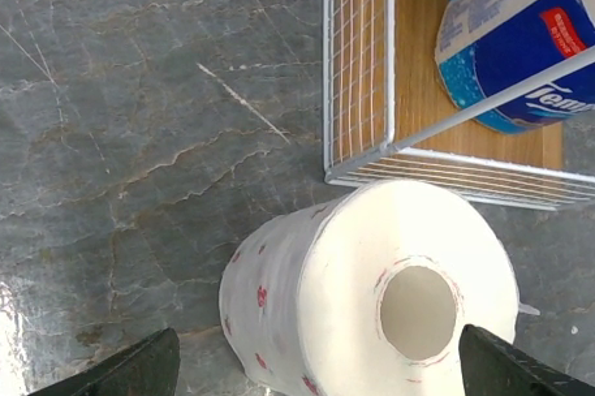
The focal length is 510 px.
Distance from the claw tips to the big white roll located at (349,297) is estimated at 4.8 centimeters.
